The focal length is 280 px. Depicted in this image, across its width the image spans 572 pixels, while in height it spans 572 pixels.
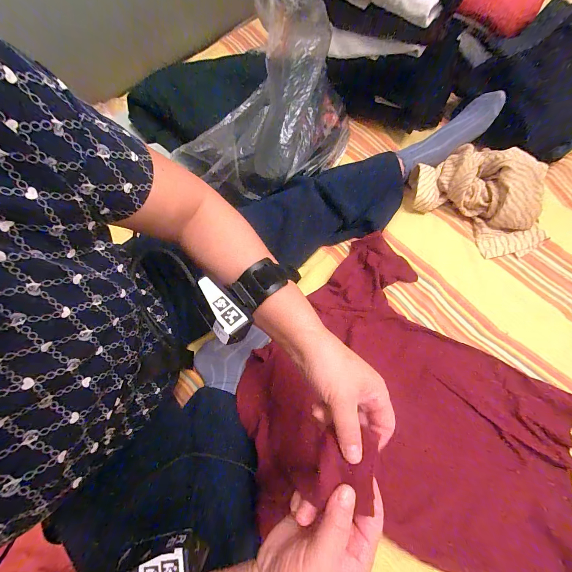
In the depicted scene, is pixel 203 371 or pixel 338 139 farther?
pixel 338 139

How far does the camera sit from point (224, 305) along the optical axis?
0.261 metres

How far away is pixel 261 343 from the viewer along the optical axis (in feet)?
1.610

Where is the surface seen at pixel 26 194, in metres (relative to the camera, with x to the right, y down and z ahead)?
(-0.157, -0.055, 0.168)

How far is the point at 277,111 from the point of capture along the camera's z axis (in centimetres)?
43.4

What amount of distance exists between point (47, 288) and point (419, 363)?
49.7cm

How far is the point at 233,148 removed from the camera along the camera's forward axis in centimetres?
41.6

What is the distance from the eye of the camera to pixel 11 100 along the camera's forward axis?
0.502ft

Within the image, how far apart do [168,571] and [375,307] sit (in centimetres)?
42.4

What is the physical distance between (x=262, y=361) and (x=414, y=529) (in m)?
0.311

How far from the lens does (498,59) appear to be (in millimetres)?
609

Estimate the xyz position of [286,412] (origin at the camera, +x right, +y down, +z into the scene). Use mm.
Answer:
(2, 206, 450)

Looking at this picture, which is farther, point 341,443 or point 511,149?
point 511,149

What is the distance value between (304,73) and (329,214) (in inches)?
8.87

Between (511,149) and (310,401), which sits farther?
(511,149)

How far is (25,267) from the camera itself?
0.173 meters

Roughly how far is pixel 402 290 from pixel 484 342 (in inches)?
6.31

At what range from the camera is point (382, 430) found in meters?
0.252

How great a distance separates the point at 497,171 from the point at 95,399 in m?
0.707

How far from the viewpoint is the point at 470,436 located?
0.429 metres

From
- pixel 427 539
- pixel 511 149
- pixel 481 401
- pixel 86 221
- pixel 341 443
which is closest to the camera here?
pixel 86 221

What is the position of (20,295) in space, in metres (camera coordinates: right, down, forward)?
(-0.165, 0.006, 0.173)

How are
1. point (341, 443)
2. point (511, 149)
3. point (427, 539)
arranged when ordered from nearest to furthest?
point (341, 443) < point (427, 539) < point (511, 149)
